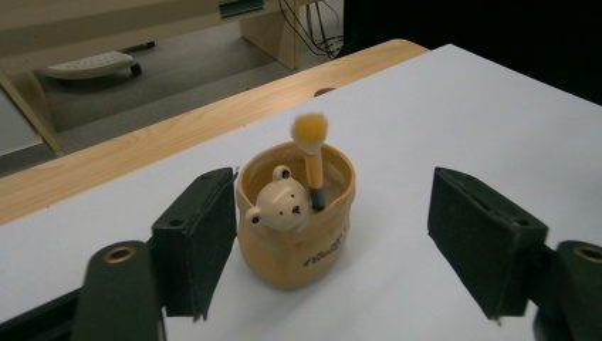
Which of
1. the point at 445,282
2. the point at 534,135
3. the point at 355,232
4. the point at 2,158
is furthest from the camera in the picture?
the point at 2,158

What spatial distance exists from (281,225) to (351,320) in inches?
3.98

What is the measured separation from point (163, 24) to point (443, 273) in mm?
1318

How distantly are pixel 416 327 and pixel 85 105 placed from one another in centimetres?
169.2

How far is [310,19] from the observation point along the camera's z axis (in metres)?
1.668

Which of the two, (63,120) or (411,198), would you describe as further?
(63,120)

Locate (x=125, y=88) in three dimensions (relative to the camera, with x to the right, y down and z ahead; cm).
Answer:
(-88.2, -41.1, 153.8)

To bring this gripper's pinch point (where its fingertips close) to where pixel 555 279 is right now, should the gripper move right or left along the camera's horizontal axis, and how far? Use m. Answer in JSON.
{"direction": "right", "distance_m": 0.041}

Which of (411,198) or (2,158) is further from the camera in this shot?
(2,158)

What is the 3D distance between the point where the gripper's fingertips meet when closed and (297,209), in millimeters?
46

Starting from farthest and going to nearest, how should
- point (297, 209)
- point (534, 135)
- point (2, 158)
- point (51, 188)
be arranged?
point (2, 158) > point (534, 135) > point (51, 188) > point (297, 209)

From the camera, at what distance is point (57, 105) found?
1.433 meters

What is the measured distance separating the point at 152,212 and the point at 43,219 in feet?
0.303

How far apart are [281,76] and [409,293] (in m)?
1.547

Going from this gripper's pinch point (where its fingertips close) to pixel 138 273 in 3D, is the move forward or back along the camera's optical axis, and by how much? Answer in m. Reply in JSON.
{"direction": "back", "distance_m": 0.053}

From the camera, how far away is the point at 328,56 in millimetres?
1775

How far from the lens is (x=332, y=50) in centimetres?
182.4

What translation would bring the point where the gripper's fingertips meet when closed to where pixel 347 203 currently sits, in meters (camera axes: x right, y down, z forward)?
(0.019, 0.014, 0.081)

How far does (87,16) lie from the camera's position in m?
1.033

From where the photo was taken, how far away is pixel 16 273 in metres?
0.231

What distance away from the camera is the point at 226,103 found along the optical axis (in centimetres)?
42.7

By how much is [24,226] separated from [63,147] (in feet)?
4.036

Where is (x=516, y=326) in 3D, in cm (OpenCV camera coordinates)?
(14.6, 10.6, 20.8)

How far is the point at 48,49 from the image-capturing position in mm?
1024

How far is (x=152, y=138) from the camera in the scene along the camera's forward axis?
1.218ft

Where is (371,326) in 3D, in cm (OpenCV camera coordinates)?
(4.7, 10.5, 20.7)

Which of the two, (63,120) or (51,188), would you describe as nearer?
(51,188)
